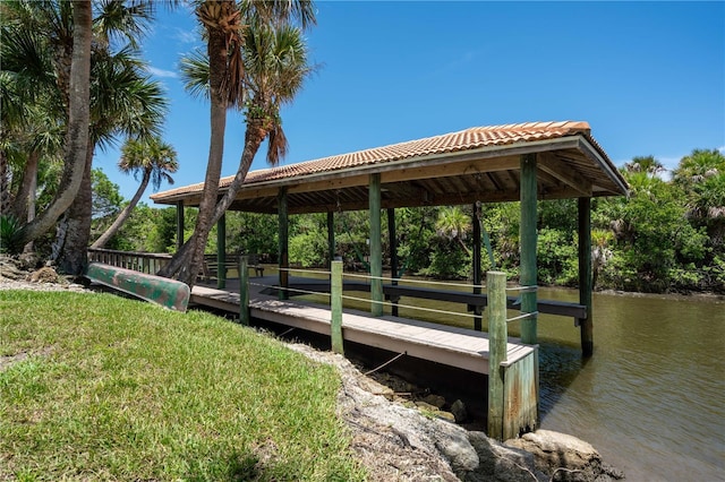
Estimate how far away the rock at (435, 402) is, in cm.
562.1
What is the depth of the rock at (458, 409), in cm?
525.0
